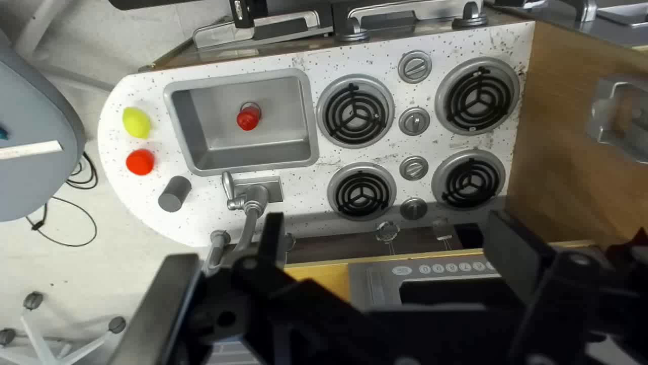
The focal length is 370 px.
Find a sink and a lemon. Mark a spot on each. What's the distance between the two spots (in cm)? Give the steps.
Sink: at (308, 122), depth ≈ 64.6 cm
Lemon: at (136, 122), depth ≈ 62.2 cm
Difference across the image ≈ 28.6 cm
Depth difference = 64.6 - 62.2 = 2.4 cm
Distance = √(difference across the image² + depth difference²) = √(28.6² + 2.4²) = 28.7 cm
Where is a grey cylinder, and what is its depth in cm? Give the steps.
Position in the image: (174, 193)
Opposite edges: (165, 210), (185, 178)
Apparent size = √((185 - 165)² + (210 - 178)²) = 38 px
Actual size ≈ 7.2 cm
Depth = focal length · actual size / apparent size = 370 · 7.2 / 38 = 70.1 cm
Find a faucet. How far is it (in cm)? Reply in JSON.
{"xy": [255, 200], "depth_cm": 65.8}
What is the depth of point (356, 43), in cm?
58.2
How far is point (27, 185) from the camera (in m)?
0.85
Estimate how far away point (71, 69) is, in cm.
116.6
